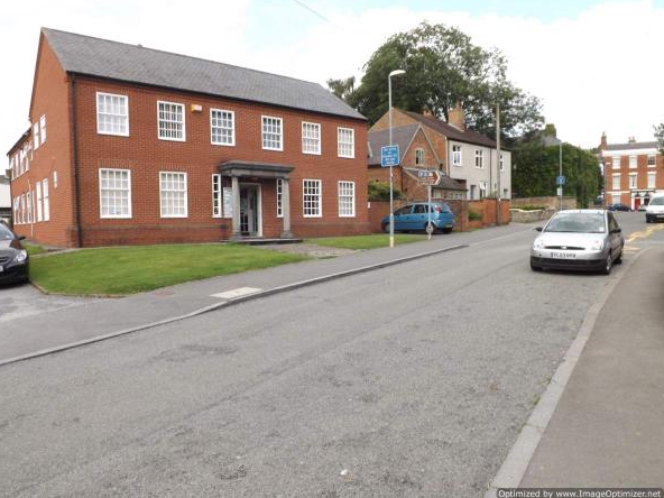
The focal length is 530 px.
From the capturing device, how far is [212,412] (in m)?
4.85

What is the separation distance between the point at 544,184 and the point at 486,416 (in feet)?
197

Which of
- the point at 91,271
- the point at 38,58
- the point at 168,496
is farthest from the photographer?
the point at 38,58

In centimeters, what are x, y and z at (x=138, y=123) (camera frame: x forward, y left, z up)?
(2201, 804, 520)

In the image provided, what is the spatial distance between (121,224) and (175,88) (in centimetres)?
638

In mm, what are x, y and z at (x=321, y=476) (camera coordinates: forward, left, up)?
(3600, 72, -1544)

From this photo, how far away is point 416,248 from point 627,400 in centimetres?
1548

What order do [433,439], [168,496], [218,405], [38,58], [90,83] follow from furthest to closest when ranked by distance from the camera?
[38,58]
[90,83]
[218,405]
[433,439]
[168,496]

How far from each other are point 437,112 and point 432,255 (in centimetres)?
4711

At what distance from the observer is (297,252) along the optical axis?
18763 millimetres

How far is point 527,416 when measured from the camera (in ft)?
15.0

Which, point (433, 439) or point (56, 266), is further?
point (56, 266)

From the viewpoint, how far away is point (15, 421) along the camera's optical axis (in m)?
4.80

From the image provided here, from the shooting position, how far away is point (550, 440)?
4067mm

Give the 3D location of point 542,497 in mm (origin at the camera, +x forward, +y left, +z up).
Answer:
(3293, -1307, -1544)

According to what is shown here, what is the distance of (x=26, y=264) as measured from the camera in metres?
14.0

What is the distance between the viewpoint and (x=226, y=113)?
24.7m

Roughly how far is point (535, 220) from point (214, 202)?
95.8ft

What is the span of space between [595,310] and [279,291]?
6.13 metres

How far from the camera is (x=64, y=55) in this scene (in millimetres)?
21322

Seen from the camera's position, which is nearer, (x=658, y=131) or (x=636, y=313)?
(x=636, y=313)

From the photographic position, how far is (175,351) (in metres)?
7.06

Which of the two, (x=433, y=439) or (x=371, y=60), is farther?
(x=371, y=60)
